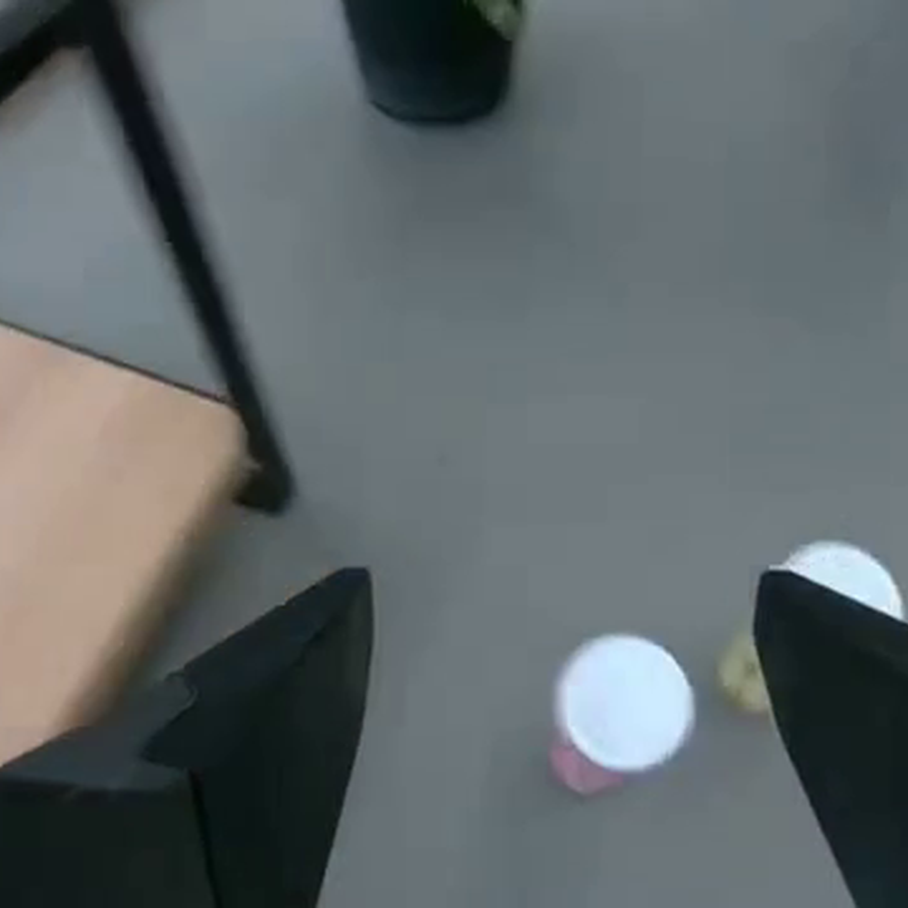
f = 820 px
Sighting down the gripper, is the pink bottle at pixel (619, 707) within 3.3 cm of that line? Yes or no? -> No.
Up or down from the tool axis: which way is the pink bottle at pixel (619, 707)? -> Down.
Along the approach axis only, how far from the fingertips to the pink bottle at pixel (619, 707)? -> ~4.6 cm.
